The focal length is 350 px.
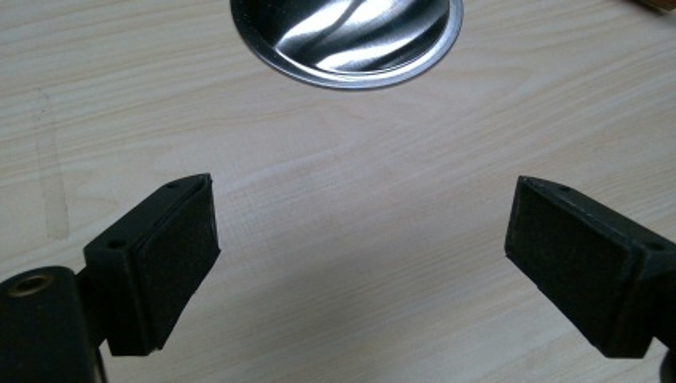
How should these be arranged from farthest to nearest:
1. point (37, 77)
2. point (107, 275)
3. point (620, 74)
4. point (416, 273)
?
point (620, 74) > point (37, 77) > point (416, 273) > point (107, 275)

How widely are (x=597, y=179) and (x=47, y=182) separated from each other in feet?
0.935

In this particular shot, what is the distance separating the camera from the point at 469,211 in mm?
176

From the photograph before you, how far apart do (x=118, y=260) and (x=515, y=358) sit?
0.527 ft

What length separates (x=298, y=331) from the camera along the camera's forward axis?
5.97 inches

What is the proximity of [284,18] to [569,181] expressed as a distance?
186mm

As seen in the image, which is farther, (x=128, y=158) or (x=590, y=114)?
(x=590, y=114)

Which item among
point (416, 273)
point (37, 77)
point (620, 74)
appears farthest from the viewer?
point (620, 74)

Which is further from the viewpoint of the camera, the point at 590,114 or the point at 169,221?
the point at 590,114

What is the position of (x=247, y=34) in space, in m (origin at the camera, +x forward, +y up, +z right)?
(0.206, 0.094, -0.054)

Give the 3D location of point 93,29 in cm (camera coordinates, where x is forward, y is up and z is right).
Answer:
(20.5, 9.7, -14.7)

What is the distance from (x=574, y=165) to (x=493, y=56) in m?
0.080

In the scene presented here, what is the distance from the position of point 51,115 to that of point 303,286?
0.163 m

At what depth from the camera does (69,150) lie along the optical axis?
177 mm

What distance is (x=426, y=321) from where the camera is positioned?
156 mm

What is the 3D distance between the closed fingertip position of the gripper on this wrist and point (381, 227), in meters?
0.062

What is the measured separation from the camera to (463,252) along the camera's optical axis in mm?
168

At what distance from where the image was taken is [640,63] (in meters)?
0.216

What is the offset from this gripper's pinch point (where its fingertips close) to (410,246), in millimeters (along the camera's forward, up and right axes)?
(56, -25, 25)

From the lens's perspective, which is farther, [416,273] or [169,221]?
[416,273]

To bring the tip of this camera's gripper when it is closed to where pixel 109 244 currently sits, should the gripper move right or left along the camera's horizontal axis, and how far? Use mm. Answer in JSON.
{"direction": "left", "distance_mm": 52}

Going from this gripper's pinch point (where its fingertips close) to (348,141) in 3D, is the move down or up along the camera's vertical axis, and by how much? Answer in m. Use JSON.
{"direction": "up", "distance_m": 0.029}

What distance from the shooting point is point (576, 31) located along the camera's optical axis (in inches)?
8.81

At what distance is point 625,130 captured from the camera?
7.78 inches

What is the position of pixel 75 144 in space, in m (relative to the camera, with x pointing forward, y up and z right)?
(0.178, 0.025, -0.136)

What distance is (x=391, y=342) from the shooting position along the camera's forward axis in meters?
0.152

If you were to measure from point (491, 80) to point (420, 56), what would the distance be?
0.045 meters
